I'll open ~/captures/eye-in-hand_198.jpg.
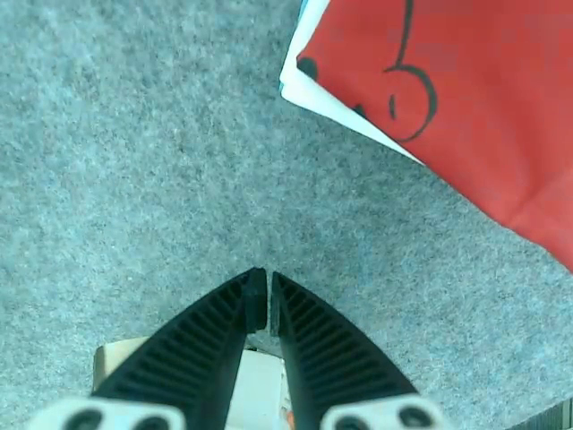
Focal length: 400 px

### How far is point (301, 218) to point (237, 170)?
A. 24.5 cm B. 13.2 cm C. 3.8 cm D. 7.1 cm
C.

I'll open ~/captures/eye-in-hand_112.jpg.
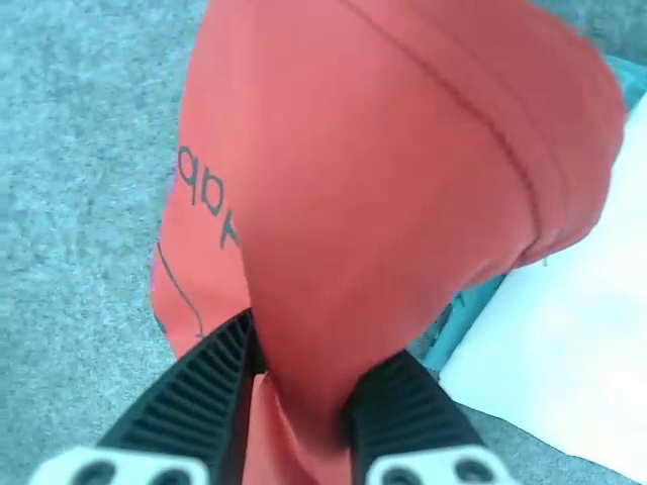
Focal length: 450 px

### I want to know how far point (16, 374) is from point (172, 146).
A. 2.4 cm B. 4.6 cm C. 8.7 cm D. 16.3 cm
D.

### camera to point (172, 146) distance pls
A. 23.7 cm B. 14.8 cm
A.

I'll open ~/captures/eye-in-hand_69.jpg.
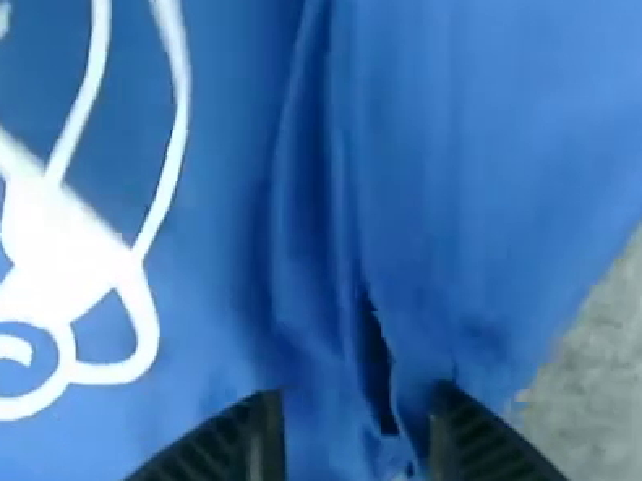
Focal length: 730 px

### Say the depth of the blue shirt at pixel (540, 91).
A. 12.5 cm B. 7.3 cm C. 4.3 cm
A.

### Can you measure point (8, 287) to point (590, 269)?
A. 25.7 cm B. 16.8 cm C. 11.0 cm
C.

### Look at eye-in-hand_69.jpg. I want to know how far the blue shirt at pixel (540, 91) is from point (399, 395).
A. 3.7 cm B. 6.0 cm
B.

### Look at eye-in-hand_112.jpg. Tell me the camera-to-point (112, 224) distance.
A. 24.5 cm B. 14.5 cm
A.

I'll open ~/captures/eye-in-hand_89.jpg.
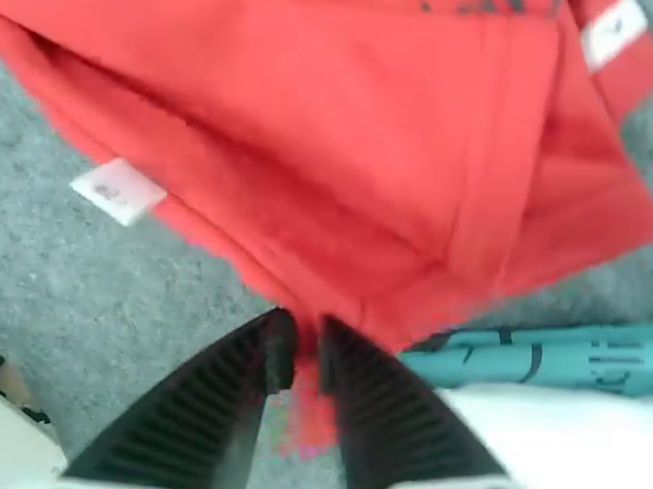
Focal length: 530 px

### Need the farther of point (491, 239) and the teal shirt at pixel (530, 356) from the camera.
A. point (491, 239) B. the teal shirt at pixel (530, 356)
B.

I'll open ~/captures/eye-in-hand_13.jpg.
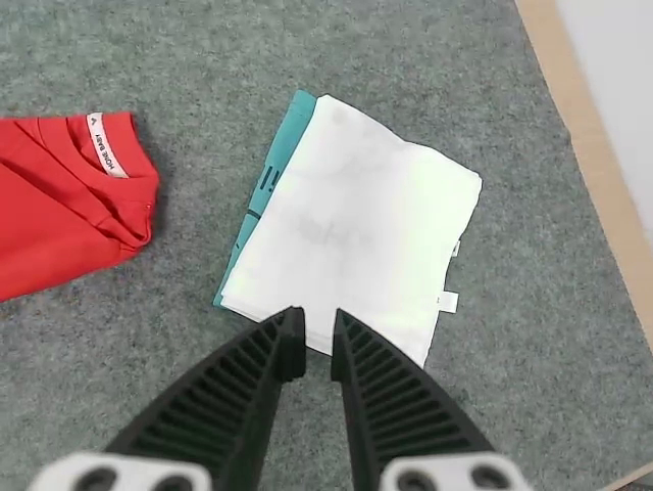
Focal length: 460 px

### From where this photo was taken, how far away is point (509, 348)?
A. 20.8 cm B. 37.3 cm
B.

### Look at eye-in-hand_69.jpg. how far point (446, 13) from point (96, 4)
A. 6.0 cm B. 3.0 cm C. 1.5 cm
A.

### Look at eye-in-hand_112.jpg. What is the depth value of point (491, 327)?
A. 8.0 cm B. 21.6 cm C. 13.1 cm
B.

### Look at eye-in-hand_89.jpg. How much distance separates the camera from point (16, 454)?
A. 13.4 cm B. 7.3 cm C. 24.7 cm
C.

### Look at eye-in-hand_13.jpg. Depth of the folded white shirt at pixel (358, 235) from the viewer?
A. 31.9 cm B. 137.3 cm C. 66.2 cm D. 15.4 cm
A.

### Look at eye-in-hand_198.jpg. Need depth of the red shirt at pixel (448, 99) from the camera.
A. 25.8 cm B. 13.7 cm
B.

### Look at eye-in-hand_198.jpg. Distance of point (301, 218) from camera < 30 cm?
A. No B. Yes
B.

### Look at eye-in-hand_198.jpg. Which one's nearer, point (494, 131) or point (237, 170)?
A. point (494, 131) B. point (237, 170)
A.

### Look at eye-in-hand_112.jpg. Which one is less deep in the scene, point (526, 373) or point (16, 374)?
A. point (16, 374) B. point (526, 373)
B.

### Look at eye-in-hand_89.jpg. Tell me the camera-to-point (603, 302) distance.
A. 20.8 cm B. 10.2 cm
A.

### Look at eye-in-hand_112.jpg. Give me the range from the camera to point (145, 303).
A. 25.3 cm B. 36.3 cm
A.

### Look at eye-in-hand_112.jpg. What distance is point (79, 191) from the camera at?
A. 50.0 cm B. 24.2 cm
B.

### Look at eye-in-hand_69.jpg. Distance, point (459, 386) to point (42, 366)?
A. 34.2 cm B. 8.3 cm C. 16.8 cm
B.

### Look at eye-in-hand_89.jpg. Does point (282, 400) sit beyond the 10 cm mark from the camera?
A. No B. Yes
B.

